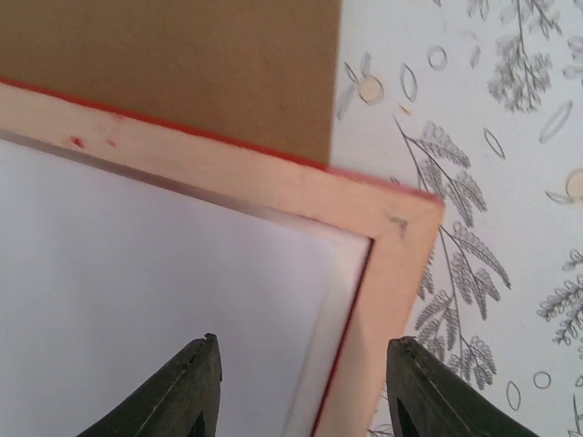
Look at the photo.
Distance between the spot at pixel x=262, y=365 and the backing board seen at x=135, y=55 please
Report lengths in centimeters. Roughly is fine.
13
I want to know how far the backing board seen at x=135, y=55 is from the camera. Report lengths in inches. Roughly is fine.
6
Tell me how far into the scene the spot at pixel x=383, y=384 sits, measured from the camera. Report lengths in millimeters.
138
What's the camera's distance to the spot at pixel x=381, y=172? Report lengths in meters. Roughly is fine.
0.14
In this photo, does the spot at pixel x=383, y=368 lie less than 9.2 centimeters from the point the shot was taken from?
no
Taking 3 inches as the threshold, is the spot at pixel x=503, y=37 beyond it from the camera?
yes
